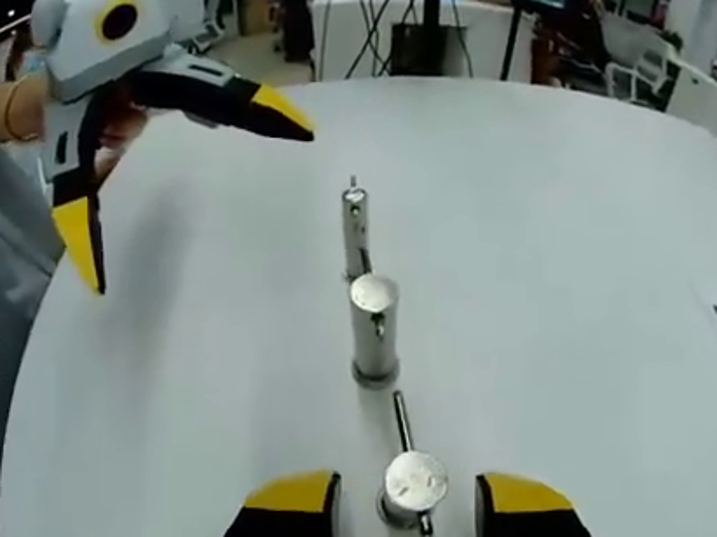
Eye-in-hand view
**Question:** which is nearer, pixel 328,112 or pixel 569,358
Answer in JSON.
**Answer:** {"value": "pixel 569,358"}

**Question:** Which is the far one, pixel 400,344 or pixel 592,178? Answer in JSON.
**Answer:** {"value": "pixel 592,178"}

**Question:** Estimate the camera's range to pixel 279,454. (Unit: centimetres) Answer in JSON.
**Answer:** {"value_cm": 16.4}

**Question:** How far away does pixel 635,536 sit from the point where this was shot (centimetres)? Answer in JSON.
**Answer:** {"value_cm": 11.2}

**Question:** Let me know the depth of pixel 403,393. (Unit: centimetres) Answer in JSON.
**Answer:** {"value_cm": 18.4}

**Question:** Now find how far pixel 403,393 is from pixel 328,112. (Unit: centimetres) Answer in JSON.
**Answer:** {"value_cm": 35.9}

